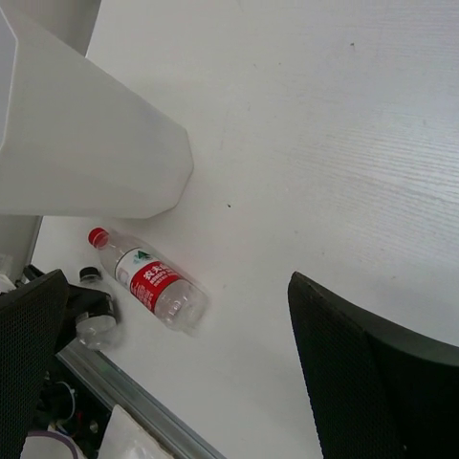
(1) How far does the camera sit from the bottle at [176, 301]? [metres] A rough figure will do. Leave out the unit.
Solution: 0.48
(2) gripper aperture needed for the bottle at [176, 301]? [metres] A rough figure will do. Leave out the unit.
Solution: 0.06
